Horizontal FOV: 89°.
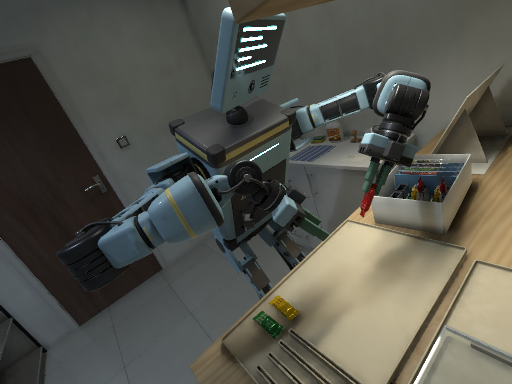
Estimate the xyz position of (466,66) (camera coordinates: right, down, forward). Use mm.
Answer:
(906, -540, 1119)

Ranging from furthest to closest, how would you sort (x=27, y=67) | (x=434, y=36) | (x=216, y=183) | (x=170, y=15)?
(x=170, y=15), (x=27, y=67), (x=434, y=36), (x=216, y=183)

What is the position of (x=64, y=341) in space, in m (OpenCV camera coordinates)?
(-1.567, 1.223, 2.128)

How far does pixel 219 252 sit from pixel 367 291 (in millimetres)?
2027

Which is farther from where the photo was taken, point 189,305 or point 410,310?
point 189,305

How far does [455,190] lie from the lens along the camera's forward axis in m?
0.720

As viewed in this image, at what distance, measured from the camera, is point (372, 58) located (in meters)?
1.388

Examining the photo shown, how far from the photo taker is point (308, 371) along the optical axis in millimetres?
493

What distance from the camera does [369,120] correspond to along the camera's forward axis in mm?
1577

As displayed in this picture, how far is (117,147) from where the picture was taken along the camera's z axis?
221.0 cm

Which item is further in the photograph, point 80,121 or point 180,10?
point 180,10

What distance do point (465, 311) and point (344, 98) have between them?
690 millimetres

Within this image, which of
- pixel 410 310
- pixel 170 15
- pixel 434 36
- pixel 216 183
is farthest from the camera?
pixel 170 15

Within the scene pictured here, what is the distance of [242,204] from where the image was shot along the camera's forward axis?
0.899m

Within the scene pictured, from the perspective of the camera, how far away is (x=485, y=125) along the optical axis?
106.2 cm

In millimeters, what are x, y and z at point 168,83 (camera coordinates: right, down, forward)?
(-803, -996, 2386)

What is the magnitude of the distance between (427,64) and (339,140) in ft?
1.963

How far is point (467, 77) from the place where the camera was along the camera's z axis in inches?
44.66

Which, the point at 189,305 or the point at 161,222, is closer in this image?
the point at 161,222

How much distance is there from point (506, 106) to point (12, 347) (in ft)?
11.126

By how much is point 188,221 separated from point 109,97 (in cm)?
216.2

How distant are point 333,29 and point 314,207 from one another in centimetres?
105.5

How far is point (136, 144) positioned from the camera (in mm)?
2294
